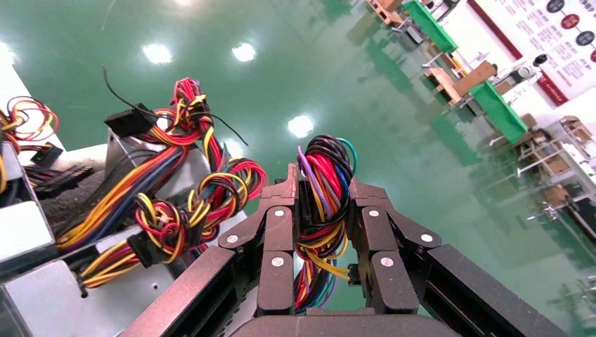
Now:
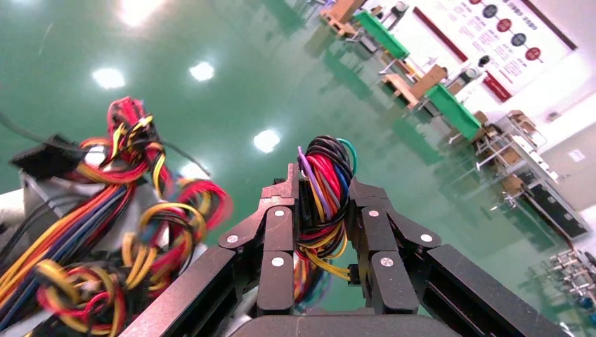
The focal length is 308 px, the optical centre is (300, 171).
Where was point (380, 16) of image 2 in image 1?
[430, 6]
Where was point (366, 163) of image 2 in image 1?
[399, 159]
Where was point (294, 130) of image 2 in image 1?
[328, 117]
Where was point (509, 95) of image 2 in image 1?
[566, 99]
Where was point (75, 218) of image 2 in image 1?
[146, 168]
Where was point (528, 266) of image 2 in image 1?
[562, 283]
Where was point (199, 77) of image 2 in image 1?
[241, 58]
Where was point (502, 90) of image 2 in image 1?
[557, 93]
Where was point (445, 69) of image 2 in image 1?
[496, 66]
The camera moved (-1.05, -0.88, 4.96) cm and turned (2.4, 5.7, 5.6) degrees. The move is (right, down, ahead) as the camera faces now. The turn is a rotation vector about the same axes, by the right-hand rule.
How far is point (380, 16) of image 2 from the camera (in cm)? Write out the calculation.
Same point in image 1: (430, 6)
Lens distortion: small
Corrected for the turn = (430, 6) rotated by (-2.4, -5.7, -5.6) degrees = (378, 18)
Disparity in x = 378 − 380 = -2 px, too small to triangulate
Depth by eye ≈ 596.2 cm
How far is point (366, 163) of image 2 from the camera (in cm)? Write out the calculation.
Same point in image 1: (399, 159)
Lens distortion: small
Corrected for the turn = (399, 159) rotated by (-2.4, -5.7, -5.6) degrees = (365, 164)
Disparity in x = 365 − 366 = -1 px, too small to triangulate
Depth by eye ≈ 321.4 cm
